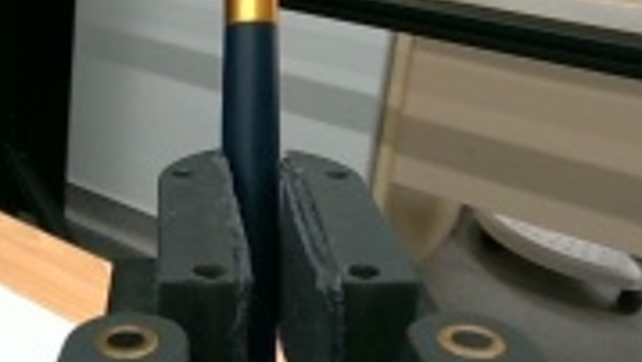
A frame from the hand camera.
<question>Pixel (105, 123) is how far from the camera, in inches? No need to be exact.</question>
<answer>69 inches, roughly.</answer>
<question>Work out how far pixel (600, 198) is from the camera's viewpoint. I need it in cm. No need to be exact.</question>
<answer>It's roughly 134 centimetres from the lens.</answer>
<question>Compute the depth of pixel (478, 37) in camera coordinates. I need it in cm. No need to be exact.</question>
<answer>I'd say 102 centimetres.</answer>
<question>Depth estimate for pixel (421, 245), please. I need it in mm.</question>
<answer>About 1850 millimetres from the camera.</answer>
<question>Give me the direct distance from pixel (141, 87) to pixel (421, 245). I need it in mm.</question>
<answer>They're about 731 millimetres apart.</answer>
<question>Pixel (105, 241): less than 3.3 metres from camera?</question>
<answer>yep</answer>
